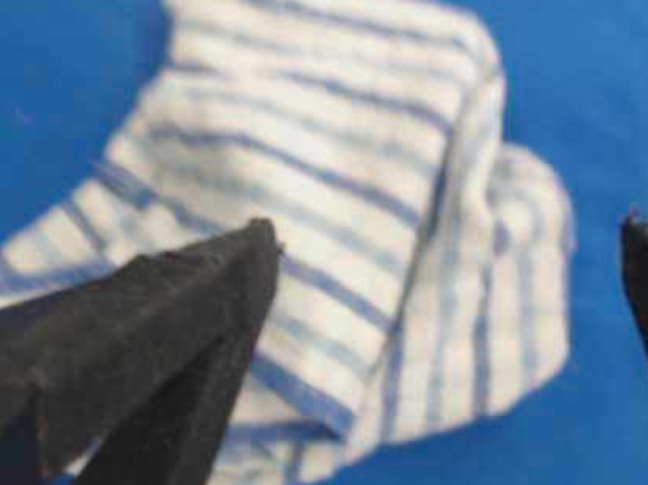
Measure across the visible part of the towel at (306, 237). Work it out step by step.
True span ≈ 15.4 cm
Opposite edges: (131, 111), (525, 396)
Apparent span = √((525 - 131)² + (396 - 111)²) = 486 px
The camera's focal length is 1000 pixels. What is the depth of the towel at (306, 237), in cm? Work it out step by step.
Depth = focal length · true span / apparent span = 1000 · 15.4 / 486 = 31.7 cm
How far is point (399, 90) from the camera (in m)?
0.317
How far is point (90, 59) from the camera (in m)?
0.337
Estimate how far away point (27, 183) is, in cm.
32.3
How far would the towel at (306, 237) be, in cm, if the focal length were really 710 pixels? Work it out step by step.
Depth = focal length · true span / apparent span = 710 · 15.4 / 486 = 22.5 cm
